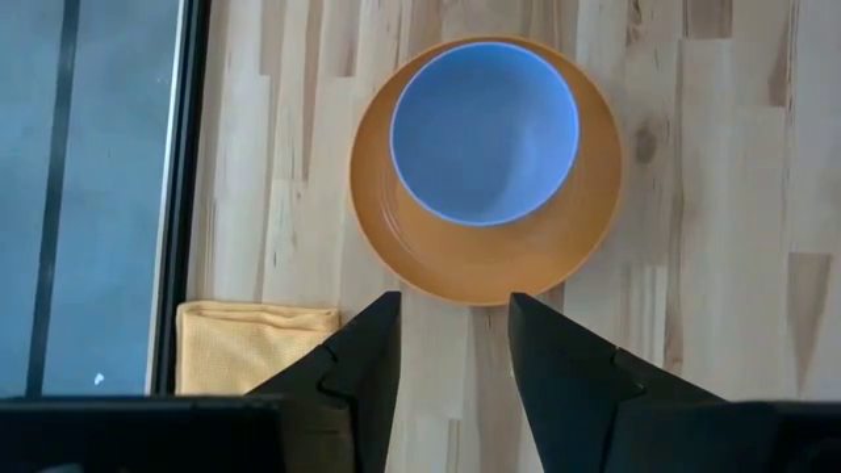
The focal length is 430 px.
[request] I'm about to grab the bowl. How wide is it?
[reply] Roughly 14.9 centimetres
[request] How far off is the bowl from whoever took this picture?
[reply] Roughly 38.7 centimetres
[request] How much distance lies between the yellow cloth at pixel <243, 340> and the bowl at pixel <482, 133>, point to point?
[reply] Roughly 31.7 centimetres
